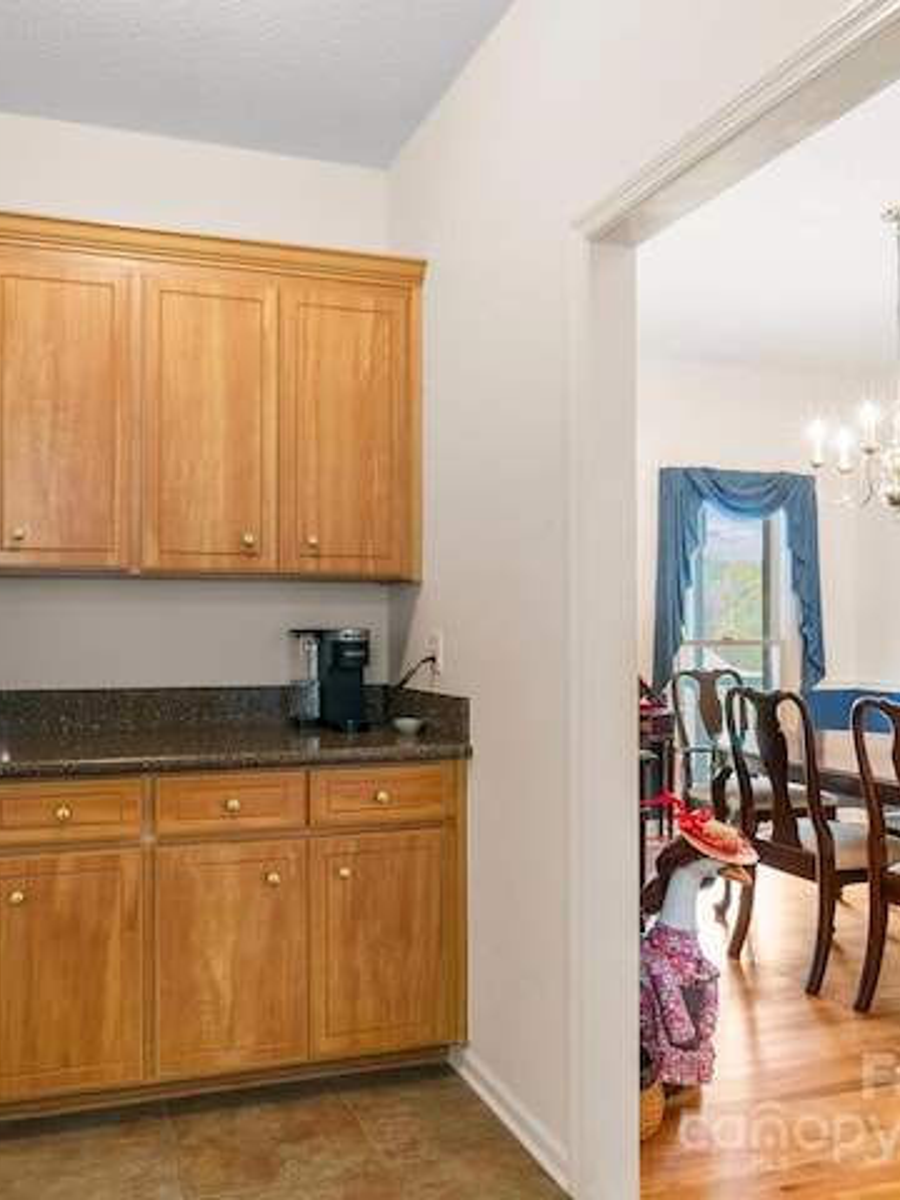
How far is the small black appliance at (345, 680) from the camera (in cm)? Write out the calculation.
Edges: (345, 628), (345, 731)
Actual size ≈ 32.2 cm
Size in the image = 731 − 628 = 103 px
Focal length ≈ 890 px
Depth = focal length × actual size / size in the image = 890 × 32.2 / 103 = 278.2 cm
